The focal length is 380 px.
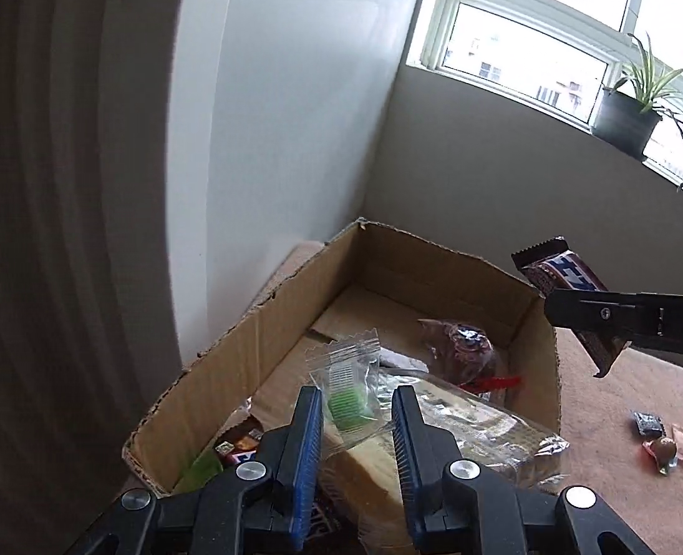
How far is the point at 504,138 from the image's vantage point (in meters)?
0.67

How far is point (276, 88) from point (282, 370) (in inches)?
7.08

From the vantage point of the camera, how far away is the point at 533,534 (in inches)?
2.29

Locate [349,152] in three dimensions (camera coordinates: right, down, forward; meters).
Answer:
(0.010, -0.172, 0.509)

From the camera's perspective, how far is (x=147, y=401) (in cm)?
23.0

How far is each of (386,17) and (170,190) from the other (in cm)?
44.0

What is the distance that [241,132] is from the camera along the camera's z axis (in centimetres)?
19.6

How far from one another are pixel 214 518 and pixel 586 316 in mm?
157

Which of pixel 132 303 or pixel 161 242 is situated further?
pixel 132 303

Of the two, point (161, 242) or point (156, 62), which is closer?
point (156, 62)

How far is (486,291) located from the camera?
0.29m

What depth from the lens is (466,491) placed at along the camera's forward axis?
67 millimetres

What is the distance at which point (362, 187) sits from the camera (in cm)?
72.0

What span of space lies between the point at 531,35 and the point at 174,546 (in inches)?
64.51

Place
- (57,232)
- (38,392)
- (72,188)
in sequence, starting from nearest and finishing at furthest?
(72,188), (57,232), (38,392)

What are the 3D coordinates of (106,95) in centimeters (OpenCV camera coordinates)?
(-9.4, -7.4, 12.0)

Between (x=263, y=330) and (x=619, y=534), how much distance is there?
0.19 meters

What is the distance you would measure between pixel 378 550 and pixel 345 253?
0.22 meters

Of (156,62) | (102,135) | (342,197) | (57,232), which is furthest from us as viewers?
(342,197)

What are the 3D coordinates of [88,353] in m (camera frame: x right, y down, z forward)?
(-0.181, 0.051, 0.227)

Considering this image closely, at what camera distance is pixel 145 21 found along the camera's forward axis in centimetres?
10.1

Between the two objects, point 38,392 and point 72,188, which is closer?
point 72,188

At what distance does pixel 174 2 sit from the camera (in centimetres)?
9.6
